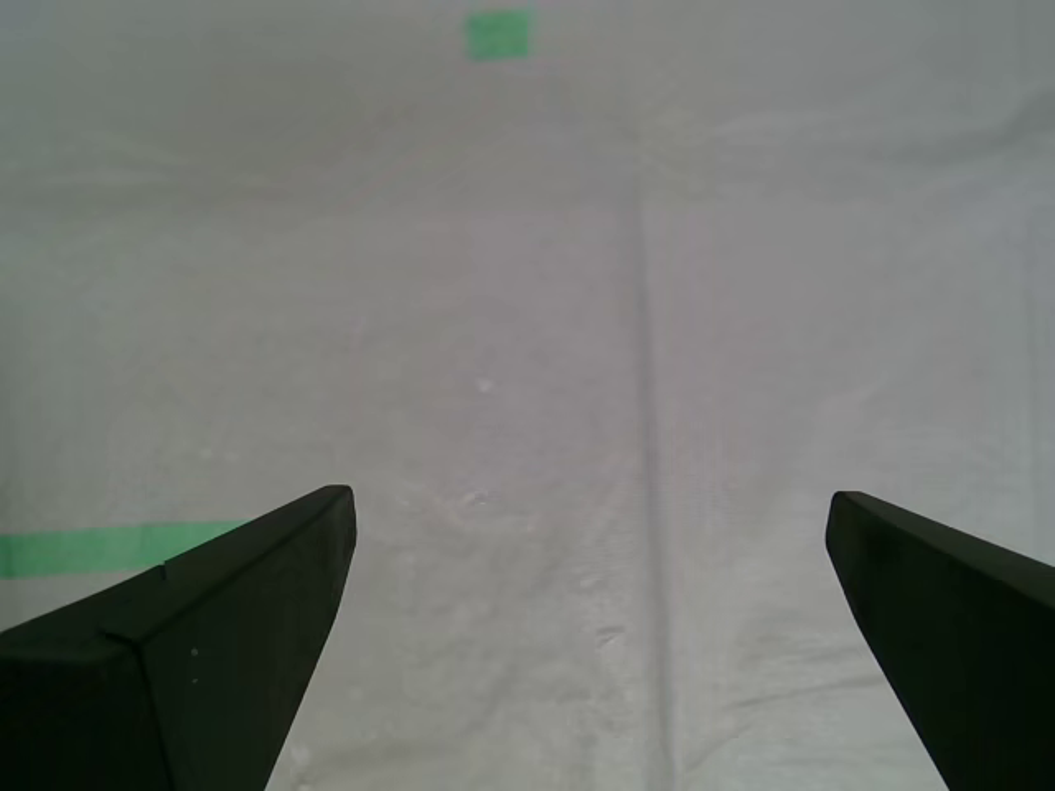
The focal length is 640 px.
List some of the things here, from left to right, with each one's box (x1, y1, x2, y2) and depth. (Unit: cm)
- green tape strip: [0, 521, 244, 580], 27.4 cm
- green tape square: [465, 10, 534, 61], 27.5 cm

